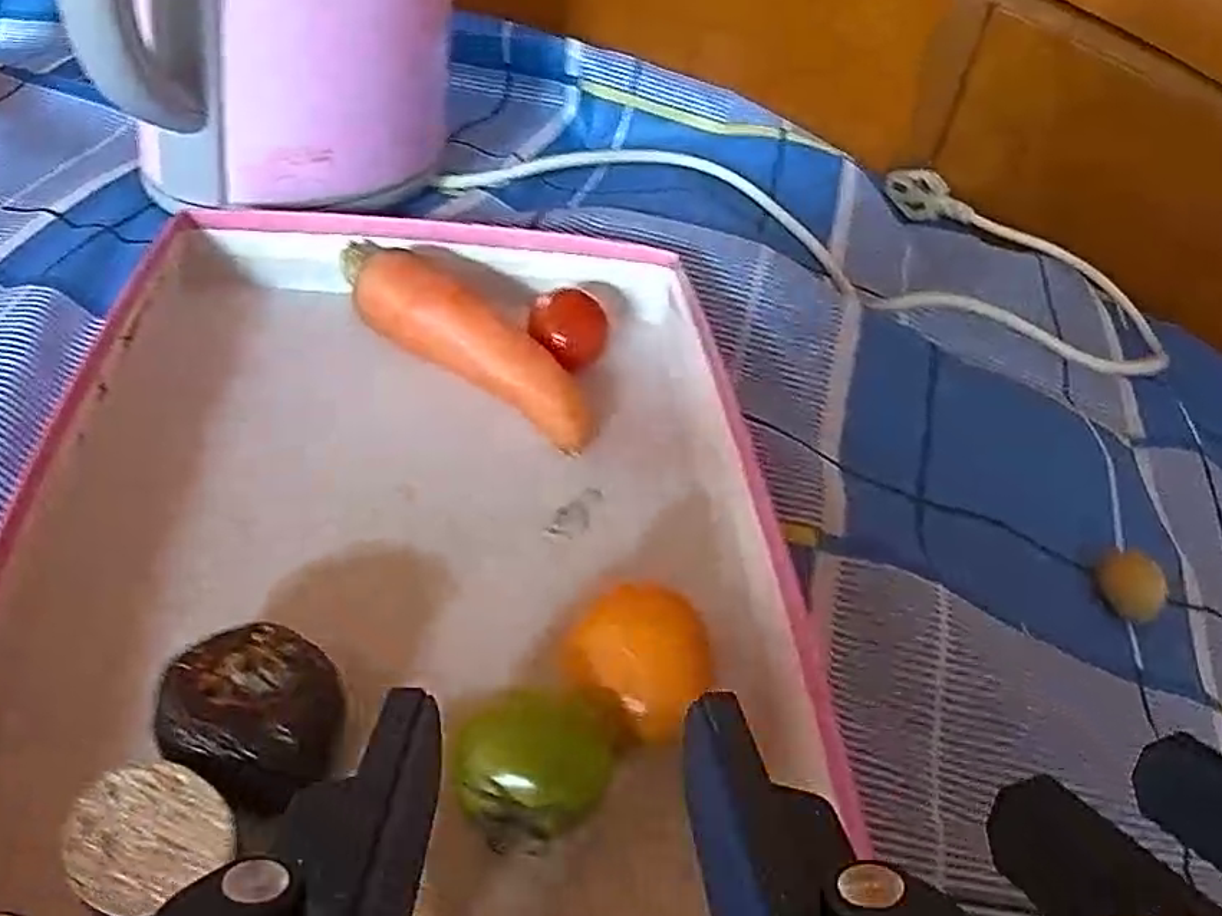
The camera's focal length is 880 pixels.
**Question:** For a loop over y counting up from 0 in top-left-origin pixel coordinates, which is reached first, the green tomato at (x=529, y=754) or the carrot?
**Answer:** the carrot

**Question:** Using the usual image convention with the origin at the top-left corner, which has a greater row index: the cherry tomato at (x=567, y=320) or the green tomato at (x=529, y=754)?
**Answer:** the green tomato

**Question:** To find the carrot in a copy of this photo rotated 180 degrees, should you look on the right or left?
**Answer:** right

